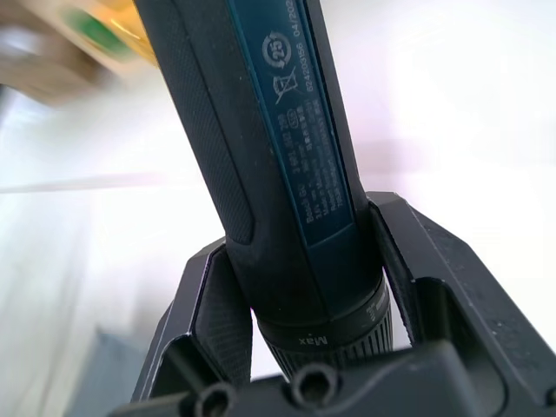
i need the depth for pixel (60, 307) 11.4in
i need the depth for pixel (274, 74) 2.3in
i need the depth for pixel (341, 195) 2.7in
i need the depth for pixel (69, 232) 12.8in
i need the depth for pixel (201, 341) 2.4in
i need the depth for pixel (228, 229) 2.8in
